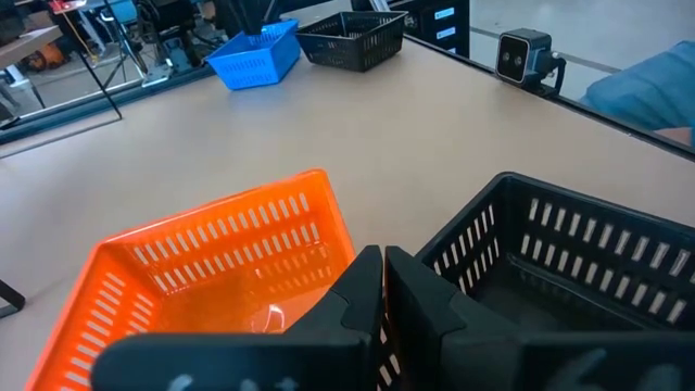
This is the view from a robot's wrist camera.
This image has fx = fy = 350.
The gripper-frame move from the fingertips to the black basket at column 351, row 41 is 1.1 cm to the left, 9.3 cm up and 41.8 cm forward.
The lateral and vertical move bringing the gripper in line with the orange basket at column 228, row 267 is 9.6 cm to the left and 7.4 cm down.
In the pointing direction, the distance still to close between the jaws and the orange basket at column 228, row 267 is 11.9 cm.
